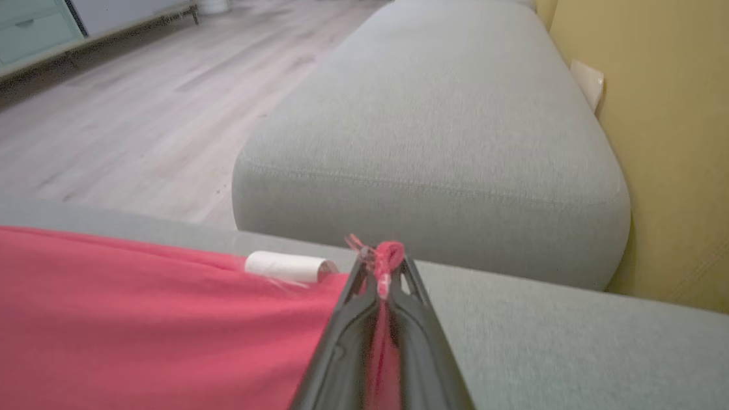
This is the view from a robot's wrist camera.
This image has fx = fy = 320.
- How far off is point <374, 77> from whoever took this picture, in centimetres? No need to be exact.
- It's about 58 centimetres away.
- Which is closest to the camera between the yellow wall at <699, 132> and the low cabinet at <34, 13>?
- The yellow wall, I think.
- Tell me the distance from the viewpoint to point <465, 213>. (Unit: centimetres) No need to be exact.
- The depth is 39 centimetres.
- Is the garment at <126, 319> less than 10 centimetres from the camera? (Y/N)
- N.
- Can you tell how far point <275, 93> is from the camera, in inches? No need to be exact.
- Its depth is about 60 inches.
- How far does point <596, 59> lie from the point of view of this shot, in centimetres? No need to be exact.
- Point <596, 59> sits about 64 centimetres away.
